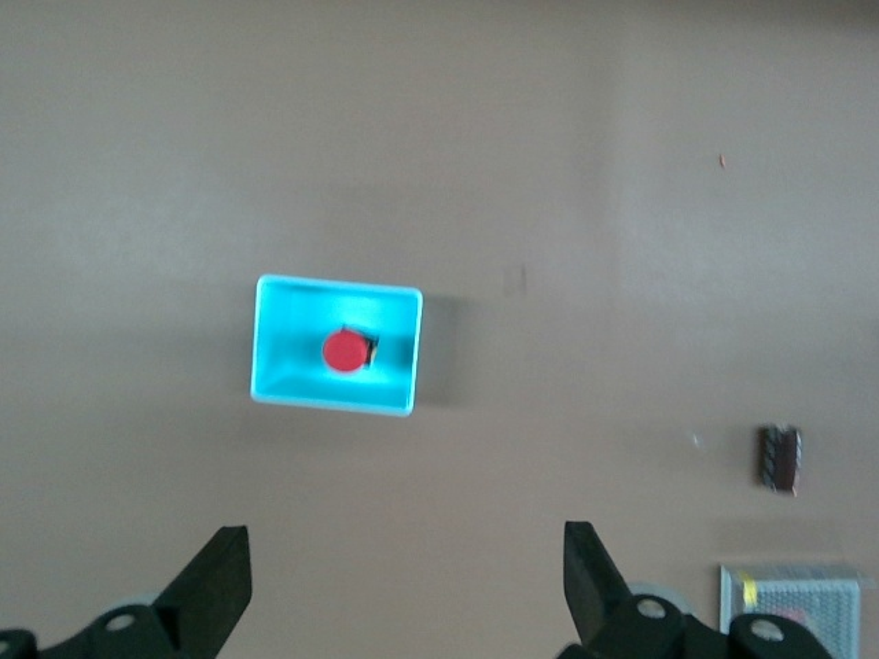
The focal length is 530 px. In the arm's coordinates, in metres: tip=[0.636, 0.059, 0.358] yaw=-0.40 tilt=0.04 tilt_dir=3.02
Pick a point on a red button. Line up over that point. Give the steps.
Red button: pixel (348, 352)
Where the gripper would land: (446, 362)
Error right in the image ≈ -0.080 m
Error up in the image ≈ 0.023 m
Image right, in the arm's axes = (cos(yaw), sin(yaw)) = (cos(-0.40), sin(-0.40)) = (0.921, -0.389)
Image up, in the arm's axes = (-sin(yaw), cos(yaw)) = (0.389, 0.921)
Move = error right · image right + error up · image up = -0.080 · (0.921, -0.389) + 0.023 · (0.389, 0.921) = (-0.065, 0.052) m
Goal = tip + move = (0.636, 0.059) + (-0.065, 0.052) = (0.571, 0.111) m
Distance to move = √((-0.065)² + 0.052²) = 0.083 m
Lined up already (within 0.02 m)? 0.083 ≥ 0.02, so no
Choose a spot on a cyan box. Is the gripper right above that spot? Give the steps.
Cyan box: pixel (280, 379)
Where the gripper would land: (446, 362)
Error right in the image ≈ -0.158 m
Error up in the image ≈ -0.009 m
Image right, in the arm's axes = (cos(yaw), sin(yaw)) = (cos(-0.40), sin(-0.40)) = (0.921, -0.389)
Image up, in the arm's axes = (-sin(yaw), cos(yaw)) = (0.389, 0.921)
Move = error right · image right + error up · image up = -0.158 · (0.921, -0.389) + (-0.009) · (0.389, 0.921) = (-0.149, 0.053) m
Goal = tip + move = (0.636, 0.059) + (-0.149, 0.053) = (0.487, 0.112) m
Distance to move = √((-0.149)² + 0.053²) = 0.158 m
Lined up (within 0.02 m)? 0.158 ≥ 0.02, so no
